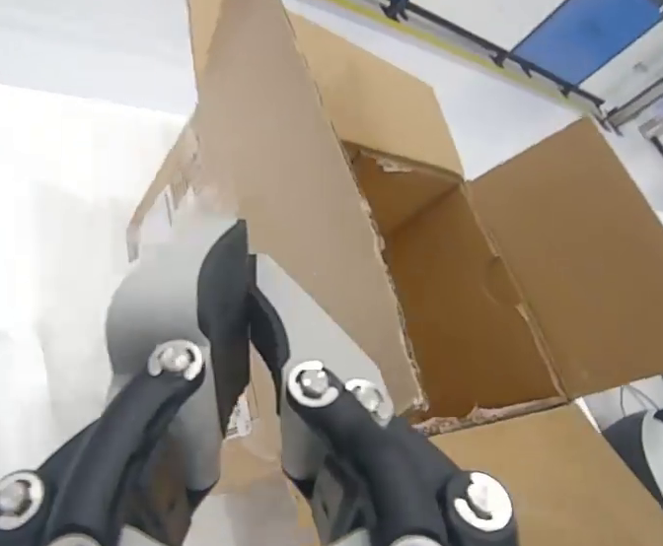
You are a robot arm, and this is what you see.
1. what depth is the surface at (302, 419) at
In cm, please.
Estimated at 8.6 cm.
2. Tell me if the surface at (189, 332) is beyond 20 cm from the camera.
no
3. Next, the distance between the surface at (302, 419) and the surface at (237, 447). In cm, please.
Just about 18.0 cm.
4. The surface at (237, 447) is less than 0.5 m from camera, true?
yes
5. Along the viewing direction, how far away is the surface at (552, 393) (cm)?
Approximately 42.9 cm.
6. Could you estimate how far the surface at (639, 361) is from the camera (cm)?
I'd say 40.4 cm.
